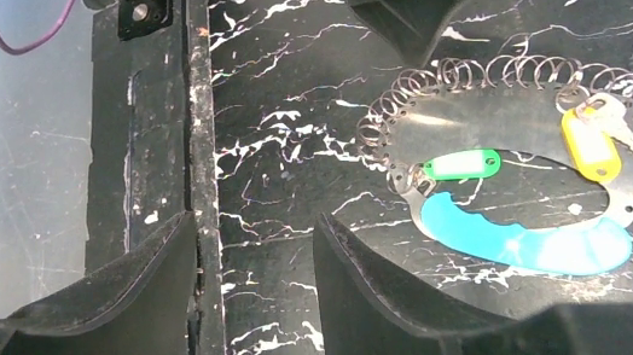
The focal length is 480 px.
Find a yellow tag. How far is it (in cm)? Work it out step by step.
Pixel: (591, 147)
Edges: (580, 120), (606, 181)
Apparent size = sqrt((606 - 580)^2 + (181 - 120)^2) = 66 px
Actual size ≈ 4.1 cm
Distance from the camera = focal length * actual size / apparent size = 480 * 4.1 / 66 = 29.8 cm
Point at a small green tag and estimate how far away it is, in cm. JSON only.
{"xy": [478, 163], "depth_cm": 32.1}
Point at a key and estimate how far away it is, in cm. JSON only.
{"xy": [608, 115], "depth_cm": 29.2}
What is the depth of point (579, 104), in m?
0.30
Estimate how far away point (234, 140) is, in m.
0.42
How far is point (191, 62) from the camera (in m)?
0.48
